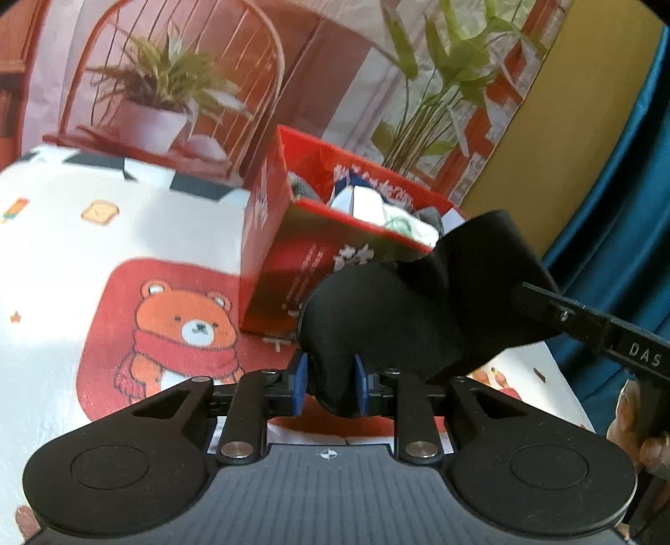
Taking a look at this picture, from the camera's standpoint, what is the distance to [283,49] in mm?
430

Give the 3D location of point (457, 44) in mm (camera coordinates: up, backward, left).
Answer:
(481, -465, -255)

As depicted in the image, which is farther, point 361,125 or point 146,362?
point 361,125

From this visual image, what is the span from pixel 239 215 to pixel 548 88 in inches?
30.66

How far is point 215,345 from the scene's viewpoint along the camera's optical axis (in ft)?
0.744

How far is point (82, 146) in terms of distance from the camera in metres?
0.427

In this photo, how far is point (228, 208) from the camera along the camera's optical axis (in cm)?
39.7

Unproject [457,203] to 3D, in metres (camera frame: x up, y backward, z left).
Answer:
(0.193, -0.726, -0.315)

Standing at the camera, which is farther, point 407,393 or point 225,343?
point 225,343

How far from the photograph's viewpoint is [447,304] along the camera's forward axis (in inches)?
7.24

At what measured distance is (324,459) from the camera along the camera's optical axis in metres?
0.054

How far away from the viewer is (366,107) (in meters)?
0.537

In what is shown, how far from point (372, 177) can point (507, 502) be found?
16.56 inches

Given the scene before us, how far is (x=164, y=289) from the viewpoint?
9.51 inches

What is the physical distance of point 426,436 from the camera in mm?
62

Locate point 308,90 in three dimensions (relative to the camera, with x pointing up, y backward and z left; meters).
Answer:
(0.345, -0.495, 0.043)

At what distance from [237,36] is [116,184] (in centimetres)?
32.3

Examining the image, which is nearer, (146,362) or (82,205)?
(146,362)

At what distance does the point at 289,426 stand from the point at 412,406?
0.152 metres

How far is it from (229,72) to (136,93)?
0.179 meters

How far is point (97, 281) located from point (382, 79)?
56.6 centimetres

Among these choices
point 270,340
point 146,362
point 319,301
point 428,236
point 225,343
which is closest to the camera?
point 319,301

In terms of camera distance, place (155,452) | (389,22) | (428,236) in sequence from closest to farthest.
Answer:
(155,452) → (428,236) → (389,22)
